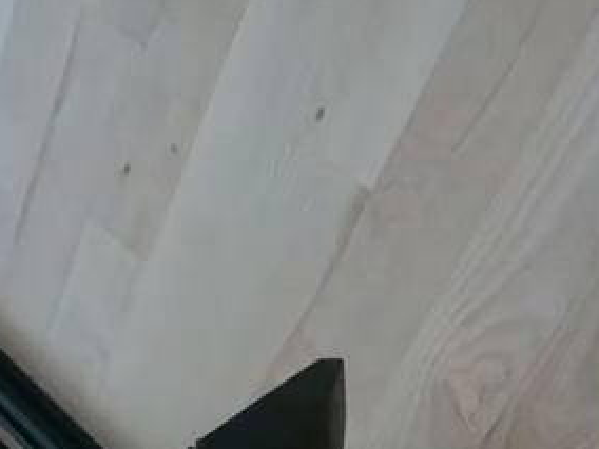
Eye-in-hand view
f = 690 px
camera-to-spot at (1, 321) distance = 437 millimeters
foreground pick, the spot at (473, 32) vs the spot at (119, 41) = the spot at (473, 32)
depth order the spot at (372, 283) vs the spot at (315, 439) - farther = the spot at (372, 283)
